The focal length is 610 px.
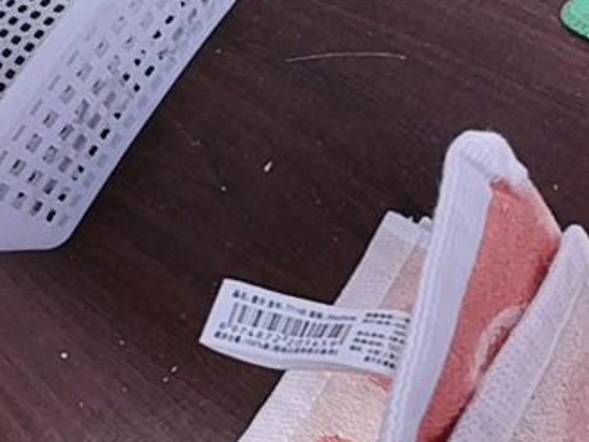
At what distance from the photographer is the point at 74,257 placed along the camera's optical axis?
0.906 ft

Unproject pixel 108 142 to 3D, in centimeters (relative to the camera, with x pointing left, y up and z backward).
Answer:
(8.2, 3.4, -25.9)

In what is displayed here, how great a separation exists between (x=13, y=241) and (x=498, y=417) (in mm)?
200

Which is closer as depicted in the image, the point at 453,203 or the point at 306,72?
the point at 453,203

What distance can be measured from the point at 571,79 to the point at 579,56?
1.3 centimetres

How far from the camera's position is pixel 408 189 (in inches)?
9.48

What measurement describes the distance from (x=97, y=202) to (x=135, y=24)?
3.76 inches

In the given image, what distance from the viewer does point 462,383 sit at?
110 millimetres

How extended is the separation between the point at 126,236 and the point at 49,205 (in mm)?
42

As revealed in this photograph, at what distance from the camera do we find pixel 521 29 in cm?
25.0

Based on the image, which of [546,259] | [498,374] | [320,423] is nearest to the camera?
[498,374]

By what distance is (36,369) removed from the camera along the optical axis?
0.866 feet

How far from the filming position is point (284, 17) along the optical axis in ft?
0.941

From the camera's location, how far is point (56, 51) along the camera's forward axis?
0.176 m

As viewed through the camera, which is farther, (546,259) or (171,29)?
(171,29)

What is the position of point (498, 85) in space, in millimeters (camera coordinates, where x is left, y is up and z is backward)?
(-86, 58, -245)

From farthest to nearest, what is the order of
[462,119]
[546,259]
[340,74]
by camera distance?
[340,74], [462,119], [546,259]

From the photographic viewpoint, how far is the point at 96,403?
9.84 inches

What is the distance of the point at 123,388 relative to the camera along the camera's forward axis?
0.249m

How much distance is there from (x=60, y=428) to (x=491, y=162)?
0.727 ft

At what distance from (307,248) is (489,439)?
14.5cm

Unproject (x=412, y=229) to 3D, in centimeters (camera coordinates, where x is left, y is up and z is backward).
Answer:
(-4.3, -0.3, -22.1)

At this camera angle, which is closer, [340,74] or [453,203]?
[453,203]
